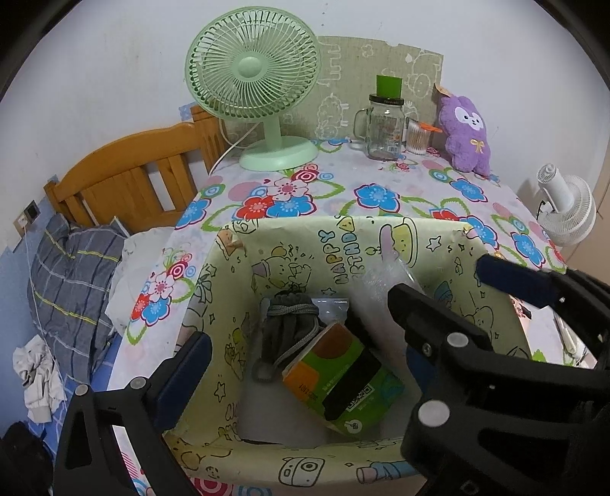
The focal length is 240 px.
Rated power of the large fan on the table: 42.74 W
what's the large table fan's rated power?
42.74 W
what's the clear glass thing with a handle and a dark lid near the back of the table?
a glass jar mug
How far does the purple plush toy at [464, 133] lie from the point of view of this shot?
38.8cm
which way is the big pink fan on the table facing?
The big fan is pale green, not pink; it faces the camera.
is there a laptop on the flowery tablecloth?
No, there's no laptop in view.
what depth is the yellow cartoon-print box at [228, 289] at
15.4cm
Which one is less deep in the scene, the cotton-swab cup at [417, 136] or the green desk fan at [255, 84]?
The green desk fan
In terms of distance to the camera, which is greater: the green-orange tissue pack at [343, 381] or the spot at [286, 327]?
The spot at [286, 327]
